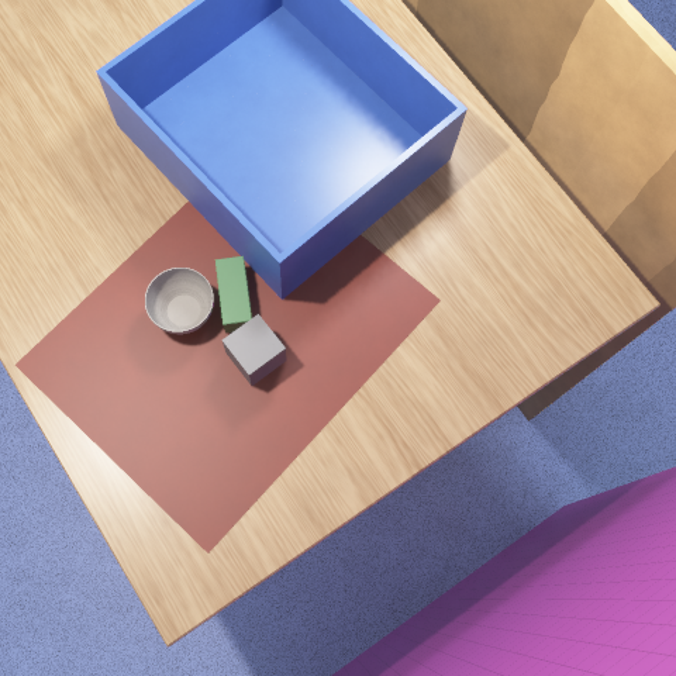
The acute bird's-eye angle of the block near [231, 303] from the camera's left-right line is 81 deg.
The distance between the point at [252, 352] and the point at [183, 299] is 0.136 m.
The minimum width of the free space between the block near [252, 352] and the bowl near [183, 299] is 0.036 m.
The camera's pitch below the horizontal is 72 deg.
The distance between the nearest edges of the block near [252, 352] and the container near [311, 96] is 0.046 m.
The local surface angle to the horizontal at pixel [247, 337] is 0 deg.
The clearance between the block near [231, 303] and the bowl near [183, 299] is 0.007 m.
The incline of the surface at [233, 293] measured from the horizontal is 0 deg.
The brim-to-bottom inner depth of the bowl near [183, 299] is 0.041 m.
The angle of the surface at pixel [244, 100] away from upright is 90 deg.
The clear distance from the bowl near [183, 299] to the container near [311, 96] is 0.061 m.
